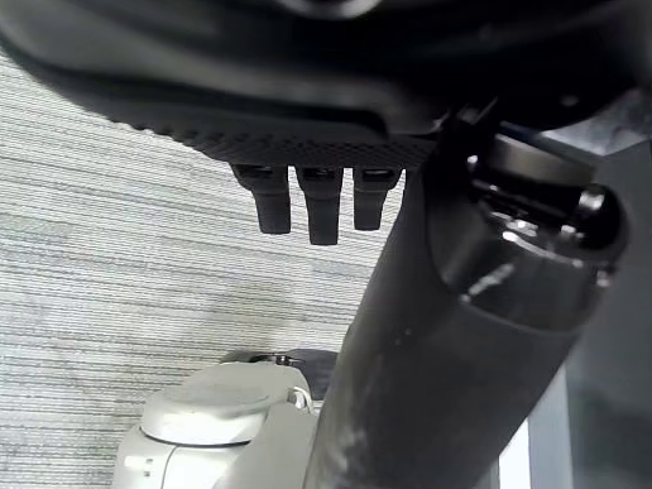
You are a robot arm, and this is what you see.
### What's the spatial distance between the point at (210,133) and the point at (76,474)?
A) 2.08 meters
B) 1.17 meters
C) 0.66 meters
C

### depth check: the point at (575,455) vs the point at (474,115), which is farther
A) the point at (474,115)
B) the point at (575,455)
B

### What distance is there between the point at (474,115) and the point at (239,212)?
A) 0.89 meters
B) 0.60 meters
B

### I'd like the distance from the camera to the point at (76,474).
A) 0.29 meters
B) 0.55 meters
B

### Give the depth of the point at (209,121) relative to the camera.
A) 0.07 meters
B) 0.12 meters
A

